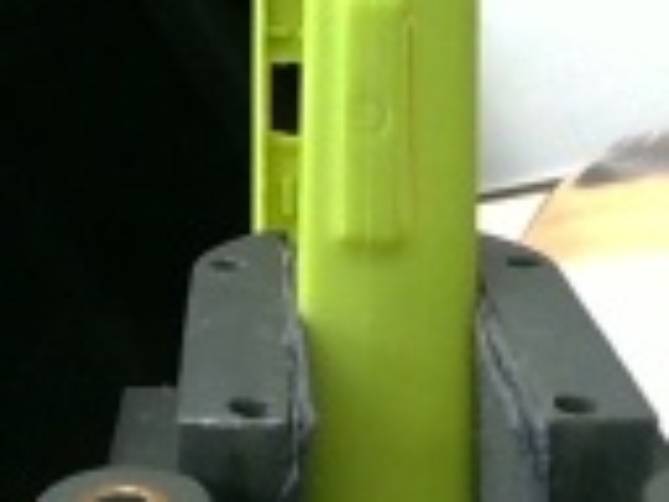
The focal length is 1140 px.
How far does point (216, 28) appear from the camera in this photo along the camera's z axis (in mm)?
1524

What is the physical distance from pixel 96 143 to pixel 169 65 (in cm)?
16.6

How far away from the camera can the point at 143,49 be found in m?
1.592

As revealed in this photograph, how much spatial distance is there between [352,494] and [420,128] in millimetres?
30

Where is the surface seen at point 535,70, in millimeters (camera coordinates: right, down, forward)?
(291, -264, 1682)

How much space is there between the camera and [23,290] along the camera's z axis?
1.469m

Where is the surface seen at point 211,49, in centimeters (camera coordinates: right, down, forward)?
(-16.8, -27.3, 153.4)

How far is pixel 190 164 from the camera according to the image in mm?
1638

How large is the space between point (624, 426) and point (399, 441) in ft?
0.065

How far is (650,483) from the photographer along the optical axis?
3.02 inches

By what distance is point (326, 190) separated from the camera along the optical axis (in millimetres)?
91

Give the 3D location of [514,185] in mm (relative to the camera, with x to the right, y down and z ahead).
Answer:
(287, -105, 1849)

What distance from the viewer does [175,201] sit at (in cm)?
162.4

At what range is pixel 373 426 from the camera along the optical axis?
0.299 feet

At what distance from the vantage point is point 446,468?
0.091 m

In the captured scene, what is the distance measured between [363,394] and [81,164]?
1.495m
